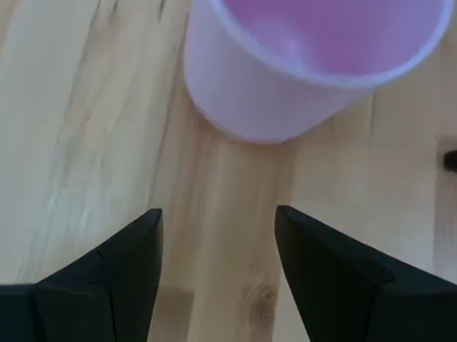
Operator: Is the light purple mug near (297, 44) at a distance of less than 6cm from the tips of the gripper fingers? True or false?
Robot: False.
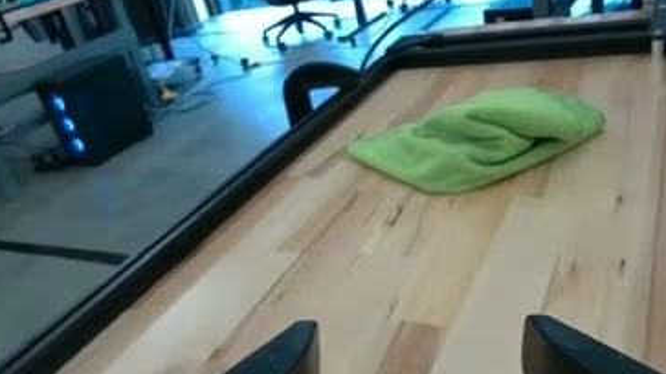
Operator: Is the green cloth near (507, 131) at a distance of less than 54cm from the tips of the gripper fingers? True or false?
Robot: True.
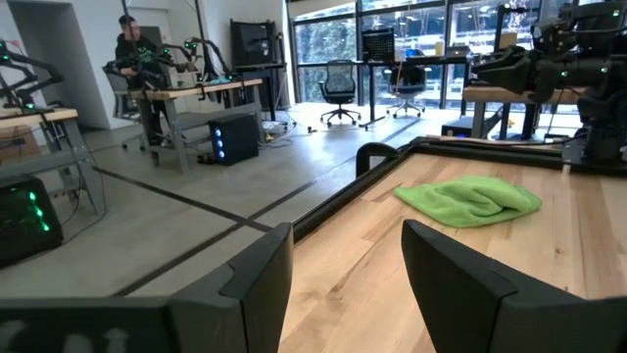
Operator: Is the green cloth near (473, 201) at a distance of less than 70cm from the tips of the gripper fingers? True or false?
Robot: True.
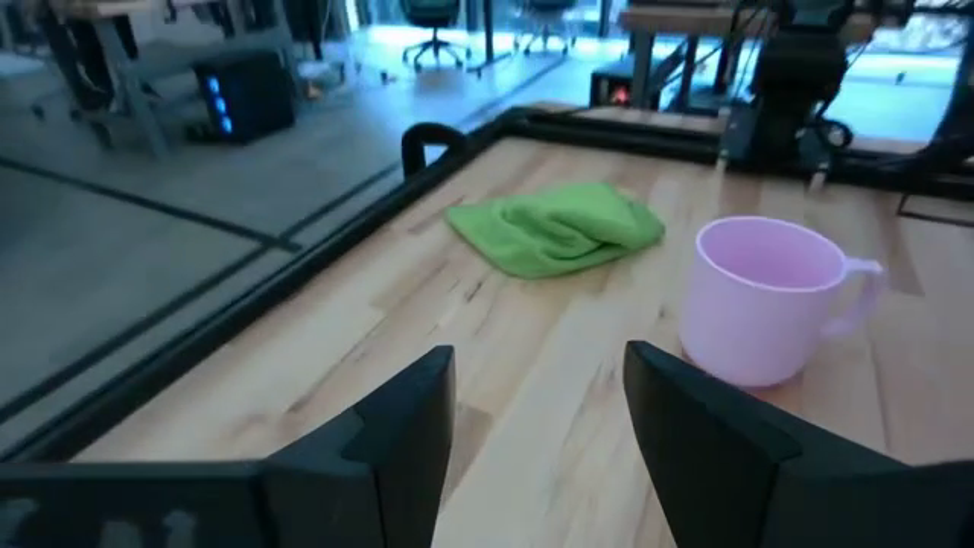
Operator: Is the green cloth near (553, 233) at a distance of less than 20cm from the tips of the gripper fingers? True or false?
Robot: False.
